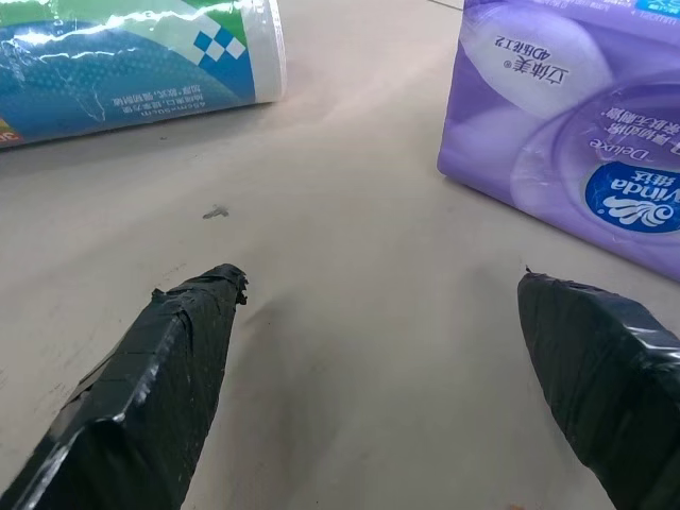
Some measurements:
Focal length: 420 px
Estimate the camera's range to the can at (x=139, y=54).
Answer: 15.8 cm.
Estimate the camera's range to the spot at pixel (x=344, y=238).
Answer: 13.6 cm.
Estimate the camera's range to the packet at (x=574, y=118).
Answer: 11.1 cm.
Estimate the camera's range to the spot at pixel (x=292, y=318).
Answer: 11.7 cm.
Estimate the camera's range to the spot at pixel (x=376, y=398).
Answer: 10.1 cm.
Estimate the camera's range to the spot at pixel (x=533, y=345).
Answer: 8.9 cm.
